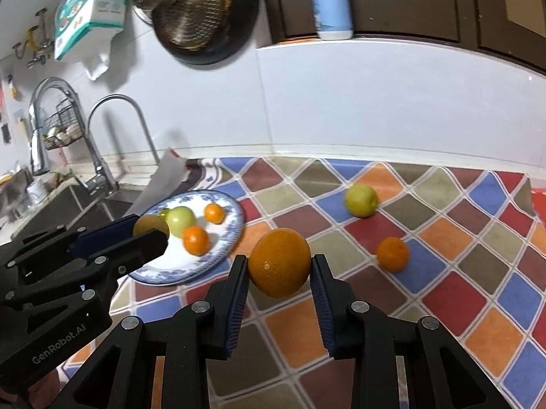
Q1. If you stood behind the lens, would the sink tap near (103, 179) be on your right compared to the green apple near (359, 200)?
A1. No

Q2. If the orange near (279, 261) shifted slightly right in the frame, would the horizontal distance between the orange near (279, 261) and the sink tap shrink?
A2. No

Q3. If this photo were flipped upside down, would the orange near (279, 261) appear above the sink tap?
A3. Yes

